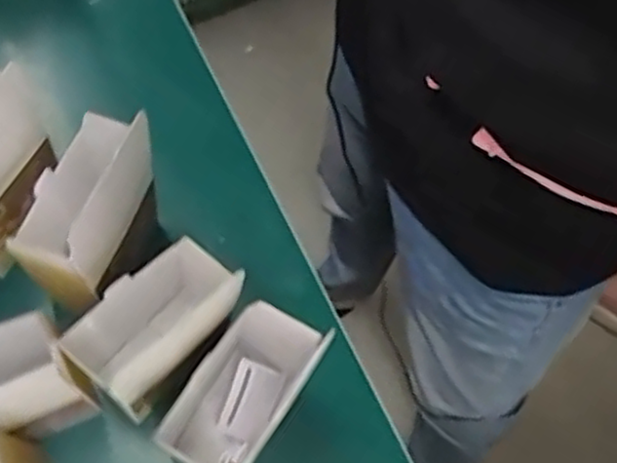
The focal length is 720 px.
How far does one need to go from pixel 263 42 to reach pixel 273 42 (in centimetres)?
2.8

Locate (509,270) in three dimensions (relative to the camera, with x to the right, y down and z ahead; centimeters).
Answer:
(16.7, 3.2, 63.2)

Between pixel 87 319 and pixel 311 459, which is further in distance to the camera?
pixel 311 459

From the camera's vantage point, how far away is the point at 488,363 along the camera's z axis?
2.548ft

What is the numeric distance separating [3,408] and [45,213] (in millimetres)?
152

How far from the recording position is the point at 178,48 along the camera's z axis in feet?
2.879

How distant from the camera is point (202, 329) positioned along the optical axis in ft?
1.851

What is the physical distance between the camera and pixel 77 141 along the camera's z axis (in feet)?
1.891

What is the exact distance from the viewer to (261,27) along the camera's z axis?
1709 mm

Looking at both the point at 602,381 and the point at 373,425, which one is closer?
the point at 373,425

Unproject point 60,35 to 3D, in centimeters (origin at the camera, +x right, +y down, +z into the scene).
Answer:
(-29.5, -23.3, 82.4)

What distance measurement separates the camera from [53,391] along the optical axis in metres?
0.543

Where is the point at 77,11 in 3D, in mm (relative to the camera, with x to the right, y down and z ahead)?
(-279, -266, 837)

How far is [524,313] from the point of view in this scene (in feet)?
2.193

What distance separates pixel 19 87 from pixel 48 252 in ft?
0.439

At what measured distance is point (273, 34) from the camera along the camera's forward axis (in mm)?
1706

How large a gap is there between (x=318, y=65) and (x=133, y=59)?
920 mm

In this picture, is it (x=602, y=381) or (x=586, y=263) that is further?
(x=602, y=381)

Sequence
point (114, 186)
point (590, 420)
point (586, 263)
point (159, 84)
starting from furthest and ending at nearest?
point (590, 420) → point (159, 84) → point (586, 263) → point (114, 186)

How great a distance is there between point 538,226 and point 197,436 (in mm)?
342

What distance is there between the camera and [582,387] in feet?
4.978

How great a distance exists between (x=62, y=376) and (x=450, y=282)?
367 mm

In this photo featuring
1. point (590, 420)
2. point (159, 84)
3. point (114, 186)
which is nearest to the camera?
point (114, 186)
